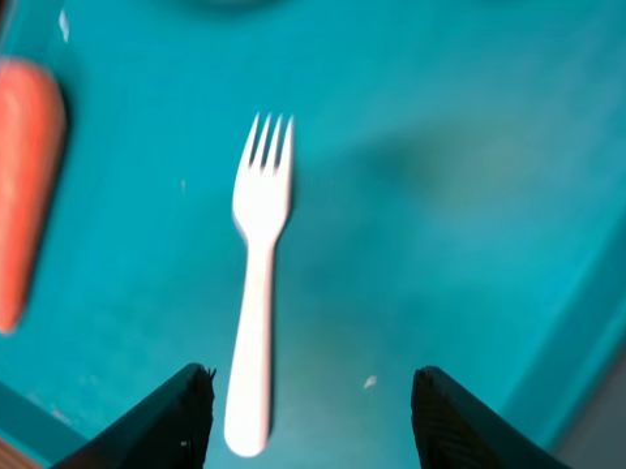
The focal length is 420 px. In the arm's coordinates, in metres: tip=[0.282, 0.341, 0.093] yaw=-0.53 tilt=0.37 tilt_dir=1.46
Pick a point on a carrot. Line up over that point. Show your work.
Carrot: at (25, 119)
Where the gripper would land: (345, 291)
Error right in the picture: about -0.143 m
Error up in the picture: about 0.076 m
Picture right, in the arm's axes = (cos(yaw), sin(yaw)) = (cos(-0.53), sin(-0.53)) = (0.863, -0.506)
Picture up, in the arm's axes = (-sin(yaw), cos(yaw)) = (0.506, 0.863)
Move = error right * picture right + error up * picture up = -0.143 * (0.863, -0.506) + 0.076 * (0.506, 0.863) = (-0.085, 0.138) m
Goal = tip + move = (0.282, 0.341) + (-0.085, 0.138) = (0.197, 0.479) m
Length of the move = sqrt((-0.085)^2 + 0.138^2) = 0.162 m
Lined up already (within 0.02 m)? 0.162 >= 0.02, so no
